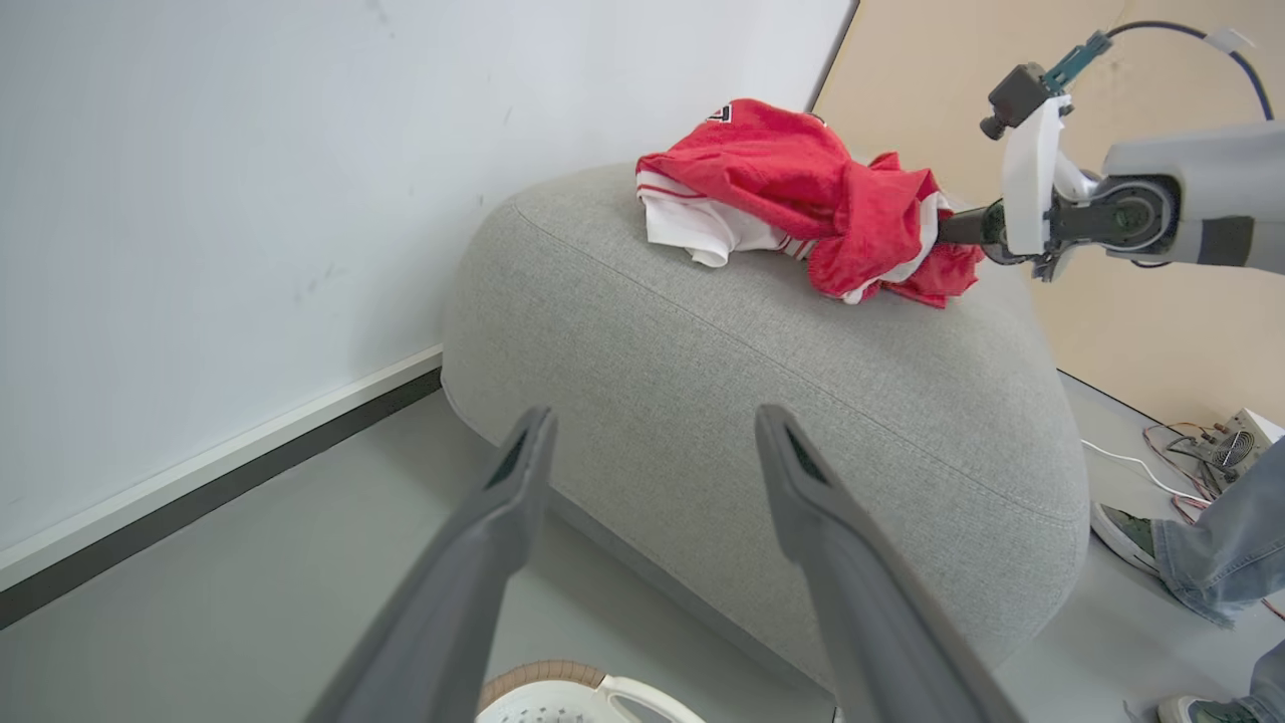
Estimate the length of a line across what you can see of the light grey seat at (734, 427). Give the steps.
Real size ≈ 52.9 cm
Edge pixels: (444, 349), (1086, 522)
Apparent size = √((1086 - 444)² + (522 - 349)²) = 665 px
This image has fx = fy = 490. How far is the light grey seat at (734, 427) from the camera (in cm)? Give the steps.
Distance = focal length · real size / apparent size = 490 · 52.9 / 665 = 39.0 cm
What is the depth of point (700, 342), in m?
0.35
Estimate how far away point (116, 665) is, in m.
0.34
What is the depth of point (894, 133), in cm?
135.2
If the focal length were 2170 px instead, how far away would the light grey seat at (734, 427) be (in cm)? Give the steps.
Distance = focal length · real size / apparent size = 2170 · 52.9 / 665 = 172.6 cm
